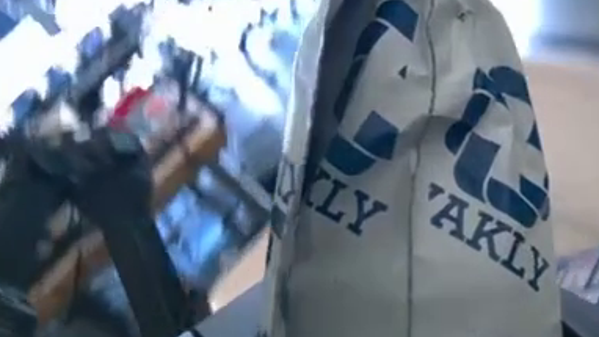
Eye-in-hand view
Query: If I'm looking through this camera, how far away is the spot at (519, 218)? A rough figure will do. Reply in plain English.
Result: The spot at (519, 218) sits about 7 cm away.
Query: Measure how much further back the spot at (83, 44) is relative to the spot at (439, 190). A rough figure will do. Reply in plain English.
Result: Estimated 344 cm.
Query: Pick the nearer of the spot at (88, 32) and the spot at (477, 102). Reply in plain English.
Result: Should be the spot at (477, 102).
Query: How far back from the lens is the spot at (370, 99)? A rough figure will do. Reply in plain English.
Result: 8 cm or so.
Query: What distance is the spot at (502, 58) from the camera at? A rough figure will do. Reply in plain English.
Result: 8 cm.
